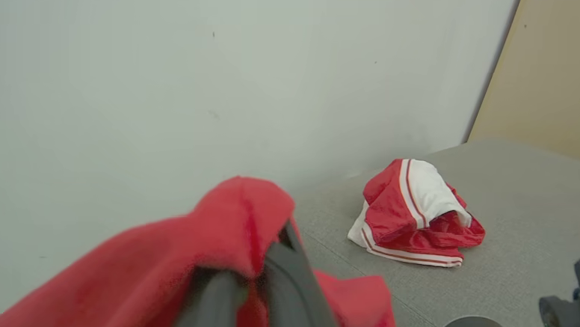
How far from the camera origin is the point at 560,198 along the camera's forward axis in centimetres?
79.8

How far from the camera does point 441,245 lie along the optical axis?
554 mm

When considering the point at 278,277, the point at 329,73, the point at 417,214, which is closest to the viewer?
the point at 278,277

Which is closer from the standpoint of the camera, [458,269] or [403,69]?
[458,269]

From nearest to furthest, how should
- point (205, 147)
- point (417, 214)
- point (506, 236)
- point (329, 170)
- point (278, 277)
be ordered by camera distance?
point (278, 277) → point (417, 214) → point (506, 236) → point (205, 147) → point (329, 170)

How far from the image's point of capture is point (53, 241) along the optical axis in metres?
0.603

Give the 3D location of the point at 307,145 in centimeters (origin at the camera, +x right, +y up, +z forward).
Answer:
(4.6, 4.9, 101.6)

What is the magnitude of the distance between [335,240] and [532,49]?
1277 millimetres

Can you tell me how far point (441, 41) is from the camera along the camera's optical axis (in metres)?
1.298

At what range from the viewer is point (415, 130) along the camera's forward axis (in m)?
1.427

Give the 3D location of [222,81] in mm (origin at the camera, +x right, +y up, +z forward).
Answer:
(-139, 170, 739)

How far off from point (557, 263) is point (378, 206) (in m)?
0.281

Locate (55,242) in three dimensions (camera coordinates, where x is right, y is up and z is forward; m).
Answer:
(-0.424, -0.143, 0.605)

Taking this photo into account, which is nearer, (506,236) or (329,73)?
(506,236)

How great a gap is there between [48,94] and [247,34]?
1.293ft

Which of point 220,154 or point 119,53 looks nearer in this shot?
point 119,53

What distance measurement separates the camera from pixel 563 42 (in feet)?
4.501

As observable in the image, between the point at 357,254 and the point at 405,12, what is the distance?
80.4 centimetres

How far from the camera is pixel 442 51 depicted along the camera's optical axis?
1335 millimetres

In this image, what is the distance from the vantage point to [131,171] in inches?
26.31

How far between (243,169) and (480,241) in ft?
1.647

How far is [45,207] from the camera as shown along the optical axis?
0.573m

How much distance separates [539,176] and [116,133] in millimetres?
934
